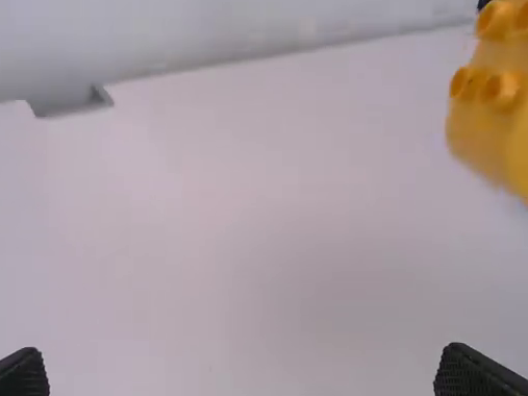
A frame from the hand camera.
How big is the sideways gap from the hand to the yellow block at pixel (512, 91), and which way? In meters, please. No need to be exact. 0.06 m right, roughly.
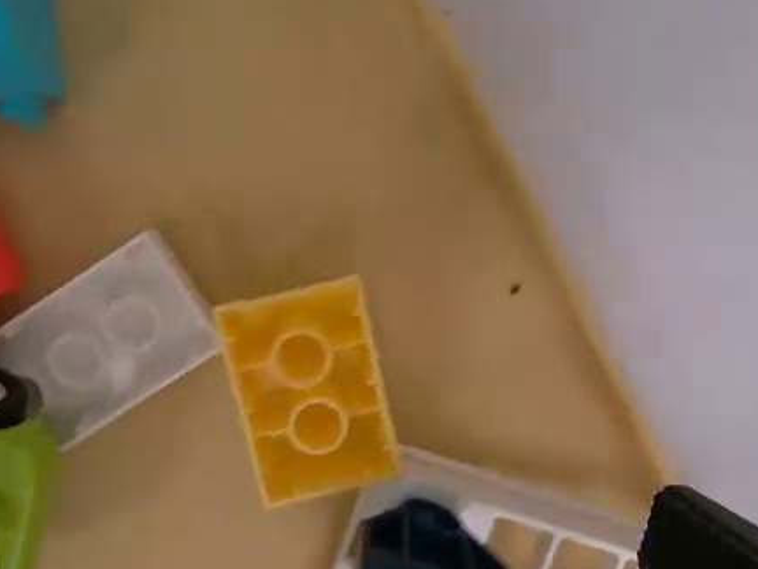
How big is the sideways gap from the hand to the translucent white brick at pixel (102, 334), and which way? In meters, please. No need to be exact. 0.05 m left, roughly.
